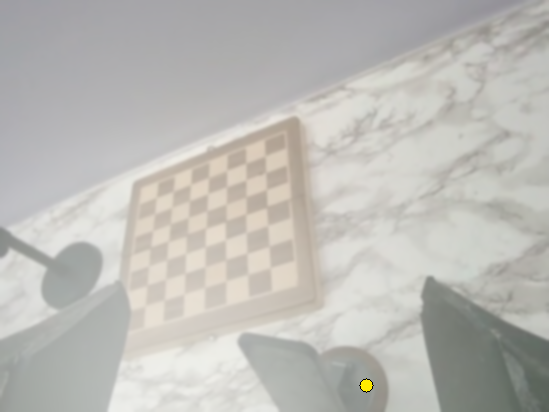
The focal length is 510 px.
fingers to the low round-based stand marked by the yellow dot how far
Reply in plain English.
Around 387 millimeters to the low round-based stand marked by the yellow dot.

